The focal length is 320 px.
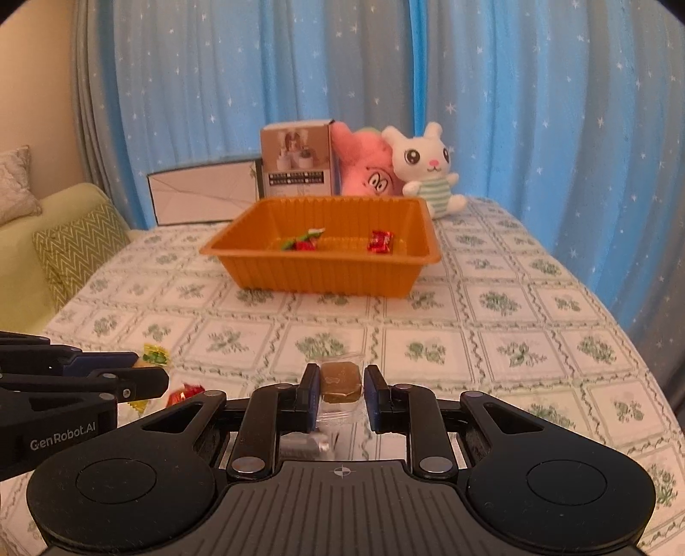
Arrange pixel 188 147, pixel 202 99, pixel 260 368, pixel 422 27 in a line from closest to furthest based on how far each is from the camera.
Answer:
1. pixel 260 368
2. pixel 422 27
3. pixel 202 99
4. pixel 188 147

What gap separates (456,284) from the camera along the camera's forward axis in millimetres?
394

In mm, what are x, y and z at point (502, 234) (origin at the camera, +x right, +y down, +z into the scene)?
(290, -110, 518)

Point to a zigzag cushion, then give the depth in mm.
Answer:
[77, 243], 923 mm

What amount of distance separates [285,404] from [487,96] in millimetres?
791

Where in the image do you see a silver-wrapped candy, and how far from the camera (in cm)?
(305, 445), 20.3 cm

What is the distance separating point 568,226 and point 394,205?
1.953 ft

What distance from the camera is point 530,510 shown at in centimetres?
3.9

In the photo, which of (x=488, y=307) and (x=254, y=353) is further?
(x=488, y=307)

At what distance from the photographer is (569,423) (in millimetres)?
207

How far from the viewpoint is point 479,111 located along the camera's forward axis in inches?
24.17

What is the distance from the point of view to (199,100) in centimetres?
86.2

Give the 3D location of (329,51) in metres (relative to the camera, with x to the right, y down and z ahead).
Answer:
(-0.032, -0.659, 0.678)

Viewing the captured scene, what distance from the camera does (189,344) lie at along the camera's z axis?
321 mm

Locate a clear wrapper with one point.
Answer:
(340, 381)

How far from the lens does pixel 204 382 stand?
0.276 meters

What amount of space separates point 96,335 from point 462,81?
0.858 m

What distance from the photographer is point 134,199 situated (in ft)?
4.042

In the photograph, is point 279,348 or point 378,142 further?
point 378,142

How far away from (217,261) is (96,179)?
4.504 ft
